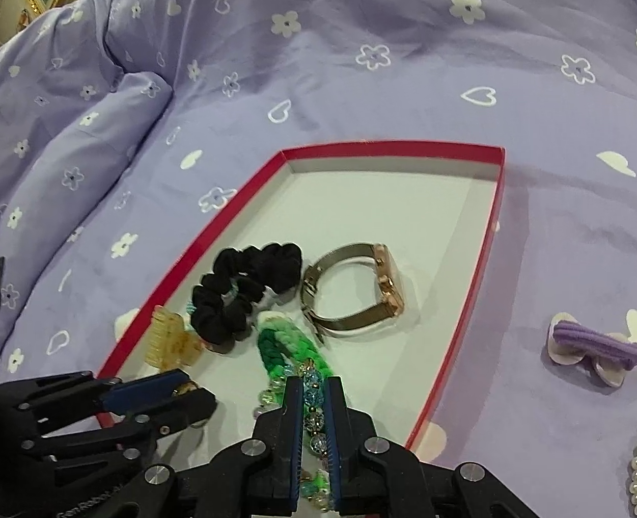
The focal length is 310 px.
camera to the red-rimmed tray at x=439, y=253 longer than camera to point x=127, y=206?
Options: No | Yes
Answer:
No
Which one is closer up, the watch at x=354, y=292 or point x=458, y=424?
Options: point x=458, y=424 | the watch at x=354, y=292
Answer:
point x=458, y=424
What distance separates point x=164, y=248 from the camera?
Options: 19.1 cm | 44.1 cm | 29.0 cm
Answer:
29.0 cm
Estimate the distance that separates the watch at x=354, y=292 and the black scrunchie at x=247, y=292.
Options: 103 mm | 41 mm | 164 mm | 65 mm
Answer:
65 mm
